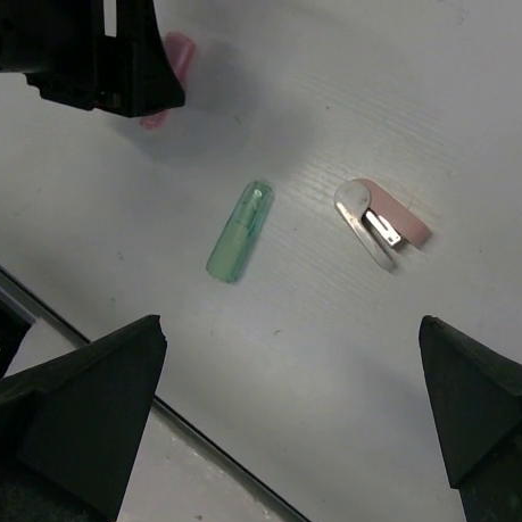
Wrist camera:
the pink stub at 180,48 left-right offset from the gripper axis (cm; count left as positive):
+10.5
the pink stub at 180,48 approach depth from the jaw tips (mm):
304
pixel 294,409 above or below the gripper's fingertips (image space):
below
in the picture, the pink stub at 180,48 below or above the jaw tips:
above
